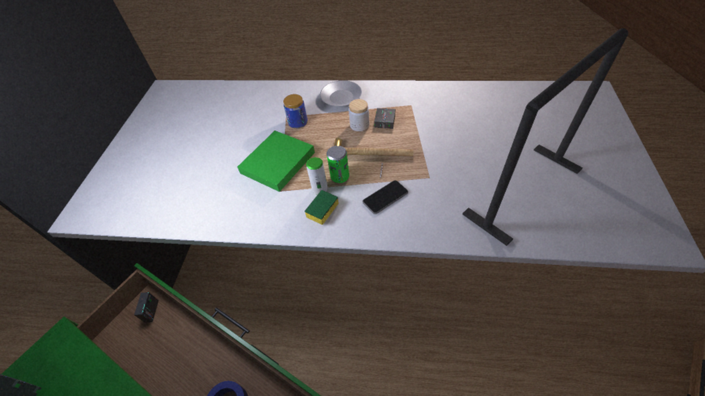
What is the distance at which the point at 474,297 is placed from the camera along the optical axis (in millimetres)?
1817

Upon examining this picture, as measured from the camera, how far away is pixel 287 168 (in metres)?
1.291

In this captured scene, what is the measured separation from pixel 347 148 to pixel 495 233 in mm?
580

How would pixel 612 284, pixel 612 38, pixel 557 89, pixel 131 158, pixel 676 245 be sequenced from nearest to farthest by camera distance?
pixel 557 89, pixel 612 38, pixel 676 245, pixel 131 158, pixel 612 284

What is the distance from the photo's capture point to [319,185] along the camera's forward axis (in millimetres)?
1213

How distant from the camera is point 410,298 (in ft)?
6.025

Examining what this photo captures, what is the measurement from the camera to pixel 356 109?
136.1cm

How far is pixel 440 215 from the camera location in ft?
3.851

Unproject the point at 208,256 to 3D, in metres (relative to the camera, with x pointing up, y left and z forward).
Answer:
(-0.323, 0.791, 2.062)

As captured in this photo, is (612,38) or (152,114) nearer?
(612,38)

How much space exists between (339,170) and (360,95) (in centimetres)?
46.1

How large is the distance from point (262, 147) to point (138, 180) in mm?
465

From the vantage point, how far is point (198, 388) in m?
1.127

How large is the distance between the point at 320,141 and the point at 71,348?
101.4cm

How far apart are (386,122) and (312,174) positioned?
0.411 metres

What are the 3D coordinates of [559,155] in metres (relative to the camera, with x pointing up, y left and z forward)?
(0.141, -0.691, 1.253)

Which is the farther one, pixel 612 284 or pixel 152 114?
pixel 612 284

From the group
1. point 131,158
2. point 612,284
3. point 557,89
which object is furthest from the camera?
point 612,284

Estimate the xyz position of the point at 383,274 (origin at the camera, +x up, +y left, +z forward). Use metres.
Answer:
(-0.394, -0.160, 1.924)

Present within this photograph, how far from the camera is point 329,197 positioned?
120.3 cm

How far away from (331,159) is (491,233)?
1.762 ft

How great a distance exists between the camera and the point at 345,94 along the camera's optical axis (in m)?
1.583
